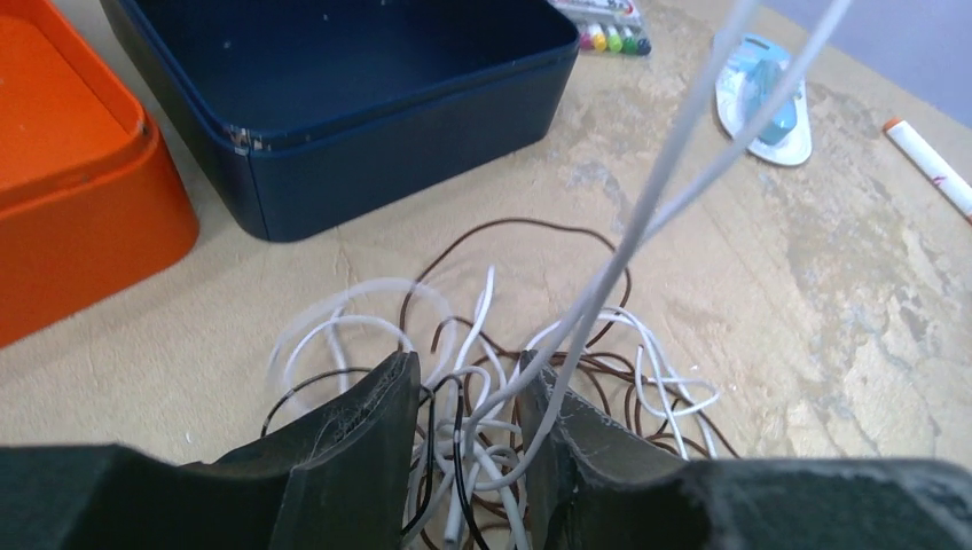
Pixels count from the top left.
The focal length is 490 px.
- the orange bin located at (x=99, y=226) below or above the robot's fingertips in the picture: above
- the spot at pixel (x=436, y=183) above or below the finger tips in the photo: above
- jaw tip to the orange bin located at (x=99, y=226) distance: 0.130 m
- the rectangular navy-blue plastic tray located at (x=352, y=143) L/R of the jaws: left
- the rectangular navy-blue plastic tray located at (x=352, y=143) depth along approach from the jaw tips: 0.084 m
